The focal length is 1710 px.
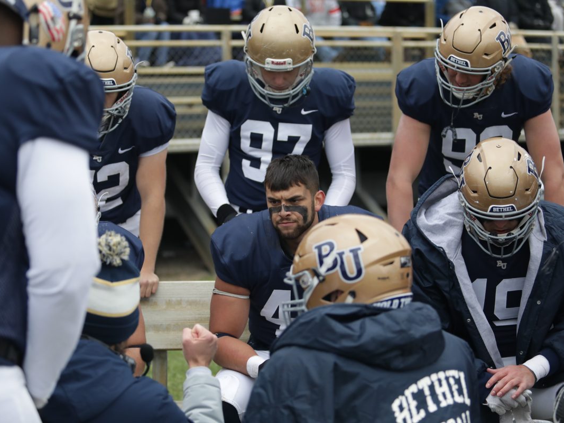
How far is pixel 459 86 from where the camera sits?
7.65 meters

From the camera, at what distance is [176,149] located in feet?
52.1

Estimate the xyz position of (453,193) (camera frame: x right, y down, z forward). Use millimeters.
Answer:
(702, -74, 6973)

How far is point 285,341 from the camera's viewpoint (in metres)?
4.28

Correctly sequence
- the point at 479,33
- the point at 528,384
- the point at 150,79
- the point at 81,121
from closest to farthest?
1. the point at 81,121
2. the point at 528,384
3. the point at 479,33
4. the point at 150,79

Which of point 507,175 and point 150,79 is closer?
point 507,175

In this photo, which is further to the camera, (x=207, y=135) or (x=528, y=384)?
(x=207, y=135)

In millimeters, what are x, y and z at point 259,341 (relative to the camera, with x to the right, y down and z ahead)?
(-94, 542, 7094)

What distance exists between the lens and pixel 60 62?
11.6ft

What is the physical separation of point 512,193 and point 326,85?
2.32 meters

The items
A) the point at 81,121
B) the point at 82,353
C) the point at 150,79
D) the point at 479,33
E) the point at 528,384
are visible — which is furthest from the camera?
the point at 150,79

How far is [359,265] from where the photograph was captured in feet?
14.5

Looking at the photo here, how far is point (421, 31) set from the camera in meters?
16.5

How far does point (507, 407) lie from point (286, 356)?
2.17m

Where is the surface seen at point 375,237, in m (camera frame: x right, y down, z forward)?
(0.25, 0.07, 4.56)

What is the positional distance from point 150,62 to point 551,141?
876 cm

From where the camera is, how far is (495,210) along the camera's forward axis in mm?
6266

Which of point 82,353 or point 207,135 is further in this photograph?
point 207,135

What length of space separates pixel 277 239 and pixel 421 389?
249 centimetres

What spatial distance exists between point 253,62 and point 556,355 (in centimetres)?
232

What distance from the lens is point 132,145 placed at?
8.16 metres

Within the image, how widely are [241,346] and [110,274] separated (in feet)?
7.49

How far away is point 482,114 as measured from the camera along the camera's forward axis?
8.00m
